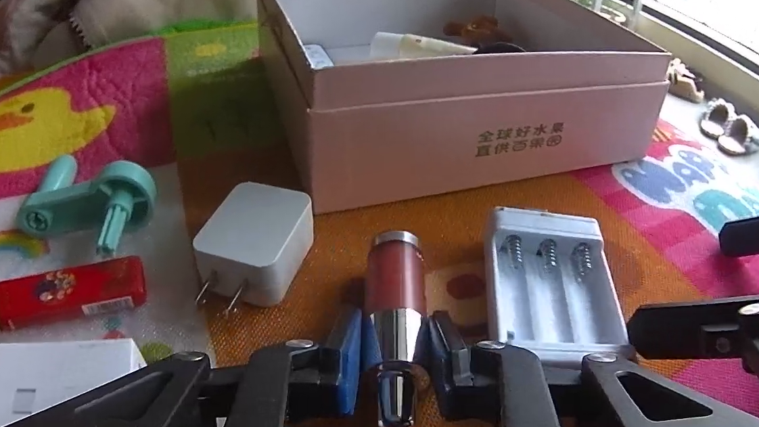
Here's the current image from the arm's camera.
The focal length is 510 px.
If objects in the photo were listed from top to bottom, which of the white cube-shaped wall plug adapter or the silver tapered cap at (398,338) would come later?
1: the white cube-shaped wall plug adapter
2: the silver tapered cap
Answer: 2: the silver tapered cap
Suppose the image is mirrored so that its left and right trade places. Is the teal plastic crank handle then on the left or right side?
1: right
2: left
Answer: 1: right
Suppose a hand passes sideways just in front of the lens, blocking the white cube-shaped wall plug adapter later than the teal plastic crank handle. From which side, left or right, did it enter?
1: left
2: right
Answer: 1: left
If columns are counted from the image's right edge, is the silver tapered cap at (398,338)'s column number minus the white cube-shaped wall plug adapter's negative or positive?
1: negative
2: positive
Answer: 1: negative
